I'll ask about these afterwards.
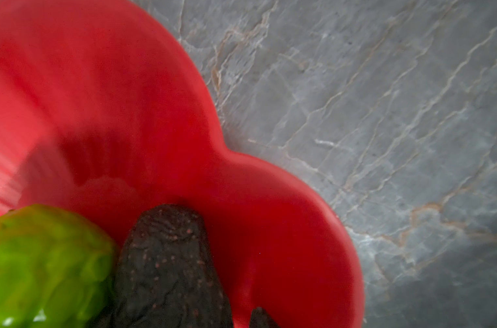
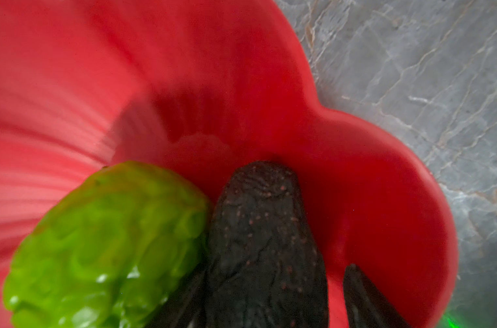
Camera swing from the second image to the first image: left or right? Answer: right
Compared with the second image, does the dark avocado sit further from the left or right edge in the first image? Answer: right
